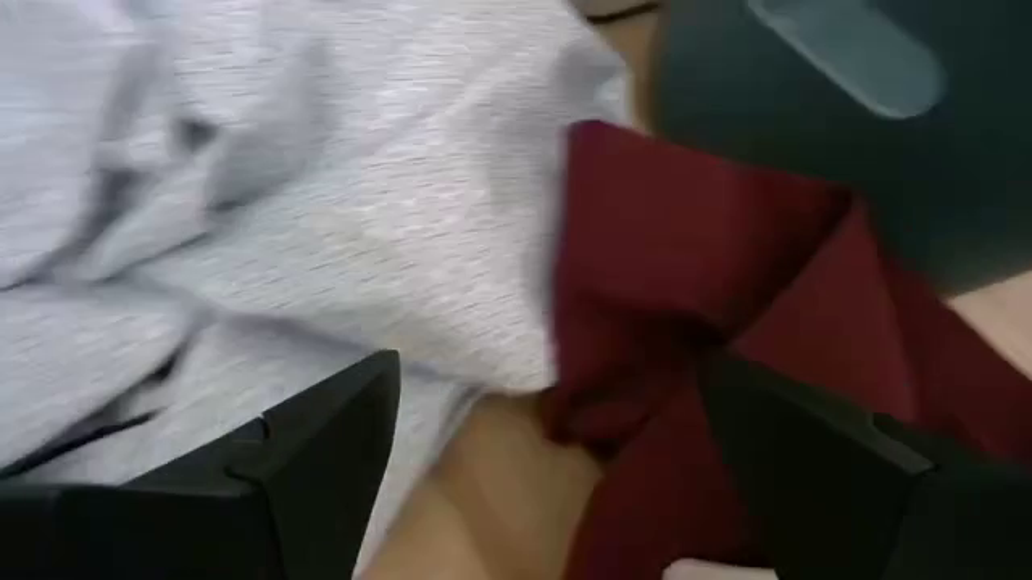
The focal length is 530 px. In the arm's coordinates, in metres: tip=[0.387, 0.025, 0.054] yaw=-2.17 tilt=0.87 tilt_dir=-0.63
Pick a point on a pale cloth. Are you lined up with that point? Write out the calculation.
Pale cloth: at (323, 210)
Spot straight below the gripper: (539, 452)
Gap right in the picture ≈ -0.058 m
Gap up in the picture ≈ 0.044 m
Picture right, in the arm's axes = (cos(yaw), sin(yaw)) = (cos(-2.17), sin(-2.17)) = (-0.564, -0.826)
Picture up, in the arm's axes = (-sin(yaw), cos(yaw)) = (0.826, -0.564)
Move = gap right × picture right + gap up × picture up = -0.058 × (-0.564, -0.826) + 0.044 × (0.826, -0.564) = (0.069, 0.023) m
Target = tip + move = (0.387, 0.025) + (0.069, 0.023) = (0.456, 0.048) m
Distance to move = √(0.069² + 0.023²) = 0.073 m
Lined up (within 0.02 m)? 0.073 ≥ 0.02, so no
